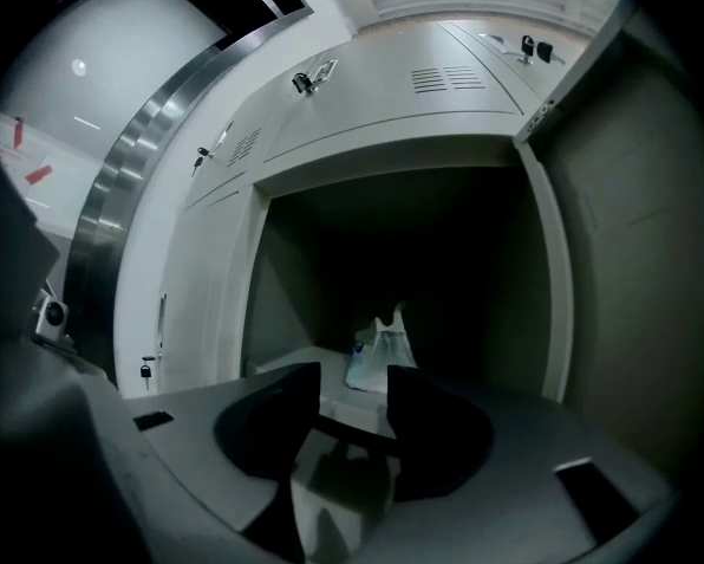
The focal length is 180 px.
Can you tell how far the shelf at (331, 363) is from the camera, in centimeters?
The shelf at (331, 363) sits about 26.1cm away.
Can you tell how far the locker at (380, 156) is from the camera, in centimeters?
The locker at (380, 156) sits about 12.6cm away.
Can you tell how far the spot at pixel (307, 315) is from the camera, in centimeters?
The spot at pixel (307, 315) sits about 31.7cm away.
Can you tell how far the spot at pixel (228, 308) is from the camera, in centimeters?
The spot at pixel (228, 308) sits about 16.1cm away.
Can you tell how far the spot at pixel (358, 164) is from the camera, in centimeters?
The spot at pixel (358, 164) sits about 13.7cm away.
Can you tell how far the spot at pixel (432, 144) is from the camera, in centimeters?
The spot at pixel (432, 144) sits about 10.6cm away.
